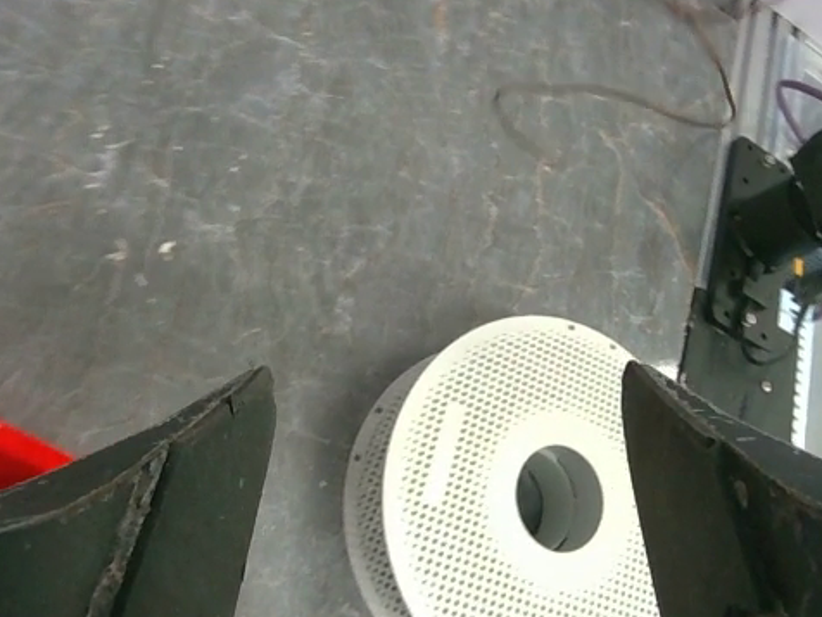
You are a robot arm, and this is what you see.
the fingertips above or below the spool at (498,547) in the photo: above
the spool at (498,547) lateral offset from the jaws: 2 cm right
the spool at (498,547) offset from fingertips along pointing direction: 4 cm
